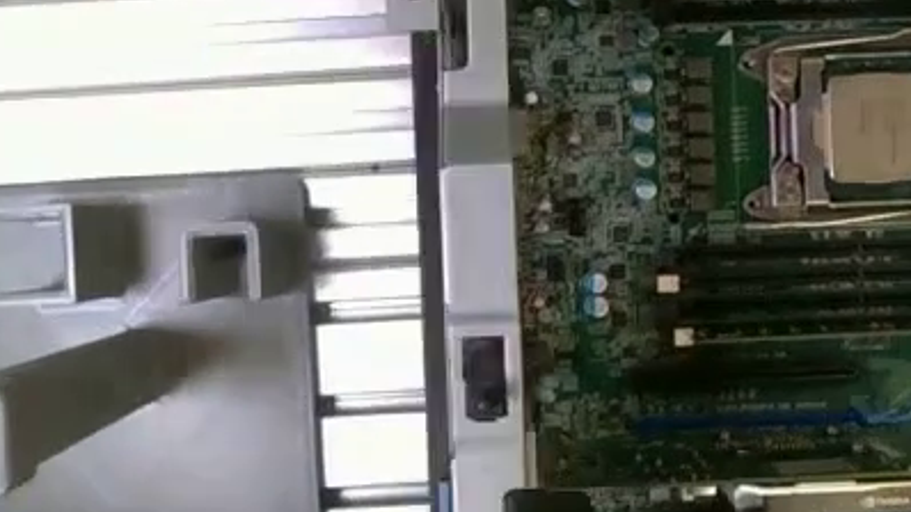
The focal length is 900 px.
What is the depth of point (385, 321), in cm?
38.2
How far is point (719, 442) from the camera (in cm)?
32.9
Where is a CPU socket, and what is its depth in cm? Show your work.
Location: (875, 115)
Edges: (867, 38), (870, 221)
Size in pixels = sqrt((870 - 867)^2 + (221 - 38)^2) = 183 px
Actual size: about 7.3 cm
Depth = focal length * actual size / size in pixels = 900 * 7.3 / 183 = 35.9 cm
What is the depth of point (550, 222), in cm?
35.7
